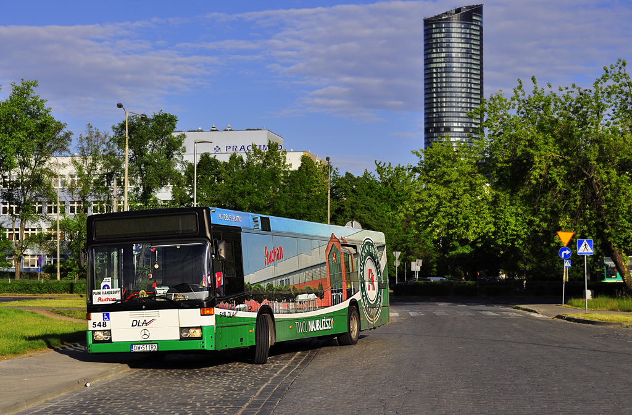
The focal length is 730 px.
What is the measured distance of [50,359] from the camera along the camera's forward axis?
1343 centimetres

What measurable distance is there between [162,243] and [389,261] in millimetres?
52455

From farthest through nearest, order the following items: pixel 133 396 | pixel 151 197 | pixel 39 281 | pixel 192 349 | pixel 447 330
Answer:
pixel 151 197 → pixel 39 281 → pixel 447 330 → pixel 192 349 → pixel 133 396

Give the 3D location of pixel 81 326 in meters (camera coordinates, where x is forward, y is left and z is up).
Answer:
(20.38, 6.53, -3.33)

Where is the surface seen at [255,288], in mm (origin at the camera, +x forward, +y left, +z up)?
(12727, 1058, -1402)

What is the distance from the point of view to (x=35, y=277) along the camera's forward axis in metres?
79.0

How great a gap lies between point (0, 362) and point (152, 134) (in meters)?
57.9

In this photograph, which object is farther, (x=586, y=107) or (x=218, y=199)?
(x=218, y=199)

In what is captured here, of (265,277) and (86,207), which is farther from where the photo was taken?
(86,207)

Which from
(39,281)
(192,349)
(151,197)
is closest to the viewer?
(192,349)

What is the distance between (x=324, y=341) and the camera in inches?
704

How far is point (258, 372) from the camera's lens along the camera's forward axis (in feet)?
38.9

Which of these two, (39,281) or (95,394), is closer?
(95,394)

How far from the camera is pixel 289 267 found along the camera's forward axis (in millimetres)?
14234

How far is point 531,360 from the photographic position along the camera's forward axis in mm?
12844

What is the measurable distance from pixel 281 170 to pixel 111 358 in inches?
1876

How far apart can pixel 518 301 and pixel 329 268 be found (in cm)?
3221

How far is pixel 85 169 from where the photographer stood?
7381 cm

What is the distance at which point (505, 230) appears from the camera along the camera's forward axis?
3619cm

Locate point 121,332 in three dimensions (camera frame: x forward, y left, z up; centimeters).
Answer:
(1173, 312, -201)

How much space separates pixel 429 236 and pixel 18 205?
46573 millimetres

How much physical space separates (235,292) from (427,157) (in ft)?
101

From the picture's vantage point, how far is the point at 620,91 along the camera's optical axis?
35.2m
